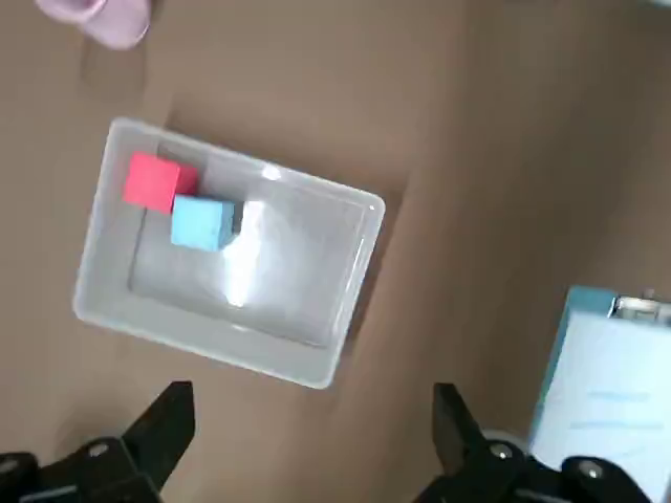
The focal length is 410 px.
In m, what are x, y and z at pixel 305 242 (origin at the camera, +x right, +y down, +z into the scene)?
(-0.044, -0.020, 0.564)

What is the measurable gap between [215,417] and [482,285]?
1.429 ft

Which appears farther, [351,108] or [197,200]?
[351,108]

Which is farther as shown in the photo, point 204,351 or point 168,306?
point 168,306

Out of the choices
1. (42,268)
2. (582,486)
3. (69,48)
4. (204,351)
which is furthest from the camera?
(42,268)

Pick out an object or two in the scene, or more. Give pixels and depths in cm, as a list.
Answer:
- clipboard [582,303]: 56.7 cm

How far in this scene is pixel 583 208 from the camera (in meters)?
0.550

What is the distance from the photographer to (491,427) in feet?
1.960

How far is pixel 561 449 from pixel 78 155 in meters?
0.812

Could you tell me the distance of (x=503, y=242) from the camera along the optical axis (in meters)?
0.559

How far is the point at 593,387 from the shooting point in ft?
1.915

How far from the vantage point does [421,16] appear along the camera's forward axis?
20.51 inches

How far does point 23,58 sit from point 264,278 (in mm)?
434

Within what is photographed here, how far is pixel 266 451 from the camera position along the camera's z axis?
610 mm

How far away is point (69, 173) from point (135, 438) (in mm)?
577

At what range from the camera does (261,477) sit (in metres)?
0.616

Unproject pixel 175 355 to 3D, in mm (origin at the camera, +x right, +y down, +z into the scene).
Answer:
(-236, 144, 592)

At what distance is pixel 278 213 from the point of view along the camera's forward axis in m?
0.559
